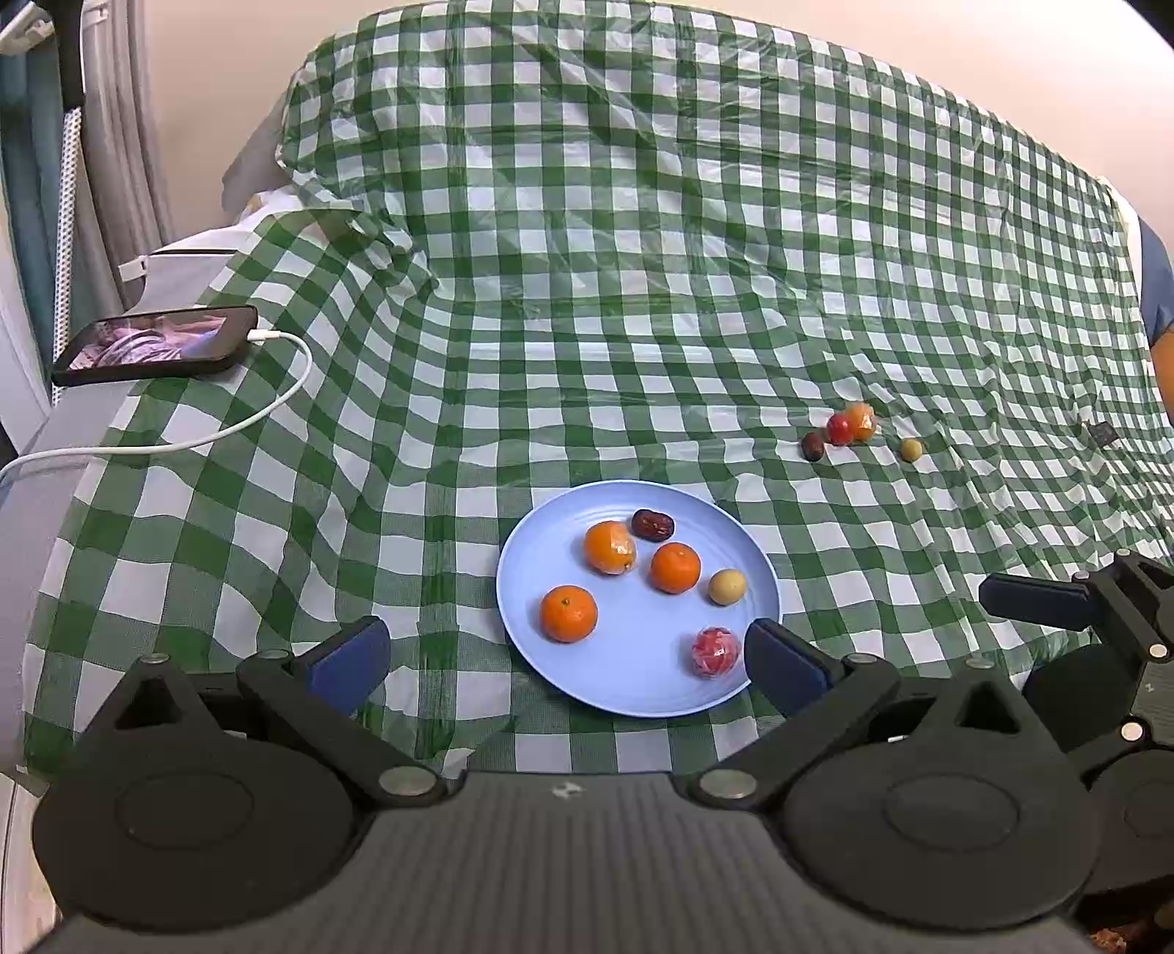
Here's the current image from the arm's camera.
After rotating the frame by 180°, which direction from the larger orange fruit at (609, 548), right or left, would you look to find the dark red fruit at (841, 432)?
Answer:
Left.
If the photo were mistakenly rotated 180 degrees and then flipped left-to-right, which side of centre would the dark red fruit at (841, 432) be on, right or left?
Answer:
Right.
